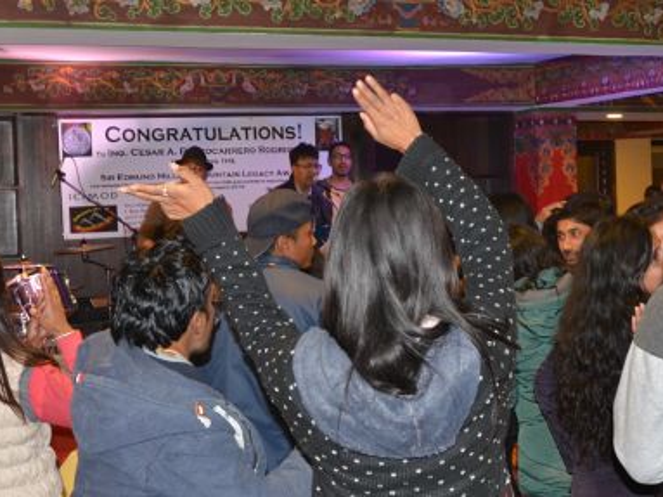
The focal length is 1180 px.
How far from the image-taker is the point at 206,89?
32.0ft

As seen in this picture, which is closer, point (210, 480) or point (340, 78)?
point (210, 480)

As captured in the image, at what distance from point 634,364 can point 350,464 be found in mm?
514

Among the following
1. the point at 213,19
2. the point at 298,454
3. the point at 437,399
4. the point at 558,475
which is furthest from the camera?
the point at 213,19

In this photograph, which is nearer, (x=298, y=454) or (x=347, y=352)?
(x=347, y=352)

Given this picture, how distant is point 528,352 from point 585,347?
60 cm

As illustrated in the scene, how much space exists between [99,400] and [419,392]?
27.2 inches

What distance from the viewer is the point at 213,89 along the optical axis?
9782 millimetres

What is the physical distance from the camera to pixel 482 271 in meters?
1.87

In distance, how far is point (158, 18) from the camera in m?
5.44

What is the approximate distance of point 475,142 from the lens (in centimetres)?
1118

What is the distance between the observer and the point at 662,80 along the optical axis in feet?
28.9

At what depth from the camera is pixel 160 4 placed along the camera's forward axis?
5438mm

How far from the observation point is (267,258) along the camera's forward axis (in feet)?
11.1

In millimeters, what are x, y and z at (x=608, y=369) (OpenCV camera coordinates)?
(642, 282, 2703)

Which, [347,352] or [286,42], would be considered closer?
[347,352]

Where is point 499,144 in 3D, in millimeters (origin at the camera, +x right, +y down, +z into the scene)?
(1606, -995, 11232)

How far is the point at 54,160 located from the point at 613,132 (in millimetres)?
6958

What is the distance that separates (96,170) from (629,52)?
507 cm

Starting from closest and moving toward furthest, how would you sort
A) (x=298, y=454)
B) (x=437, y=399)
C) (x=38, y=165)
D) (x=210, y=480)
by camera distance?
1. (x=437, y=399)
2. (x=210, y=480)
3. (x=298, y=454)
4. (x=38, y=165)

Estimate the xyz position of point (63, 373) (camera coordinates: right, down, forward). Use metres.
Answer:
(-0.60, 0.28, 2.73)

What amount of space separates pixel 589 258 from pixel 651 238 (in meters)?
0.18

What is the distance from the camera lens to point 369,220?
1.69 metres
